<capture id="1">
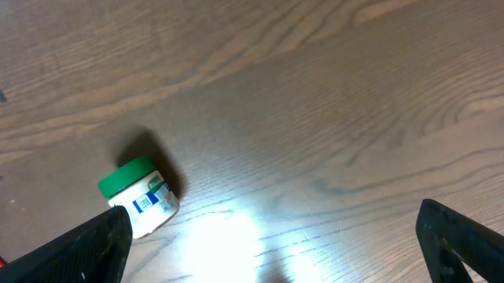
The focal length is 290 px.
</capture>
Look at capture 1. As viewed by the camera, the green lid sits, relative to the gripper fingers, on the left.
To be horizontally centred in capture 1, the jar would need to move right.
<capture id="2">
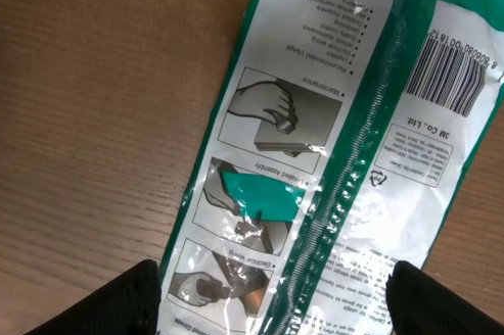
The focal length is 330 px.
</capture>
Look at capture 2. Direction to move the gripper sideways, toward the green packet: right.
